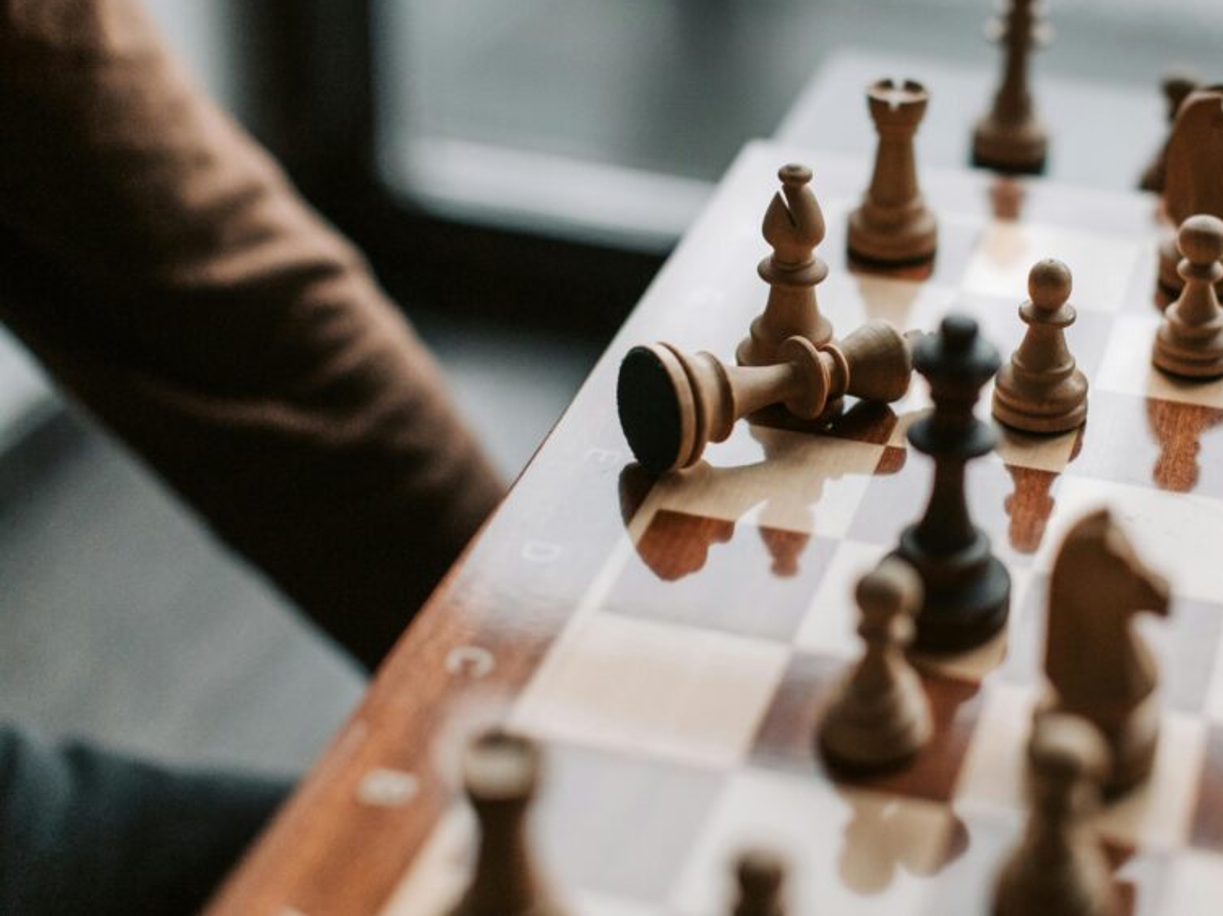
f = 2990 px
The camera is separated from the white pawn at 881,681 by 63.4 cm.
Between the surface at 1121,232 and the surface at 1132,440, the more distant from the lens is the surface at 1121,232.
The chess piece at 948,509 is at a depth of 68.0 cm.
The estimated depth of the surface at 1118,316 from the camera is 82.8 cm.
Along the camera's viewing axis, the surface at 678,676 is 66.4 cm out.
